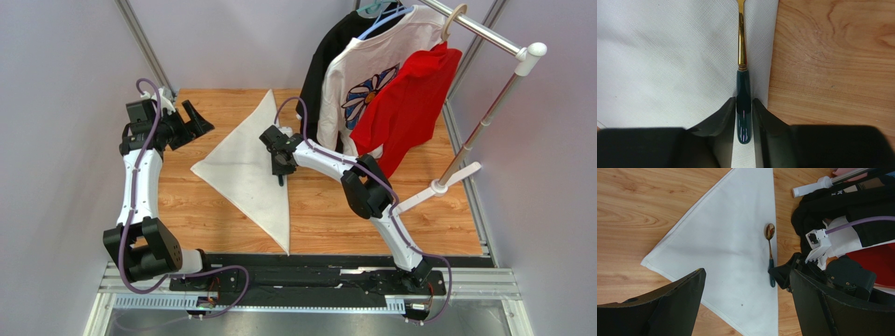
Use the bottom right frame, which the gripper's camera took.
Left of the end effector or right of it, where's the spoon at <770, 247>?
Right.
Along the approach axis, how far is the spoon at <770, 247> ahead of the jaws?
0.223 metres.
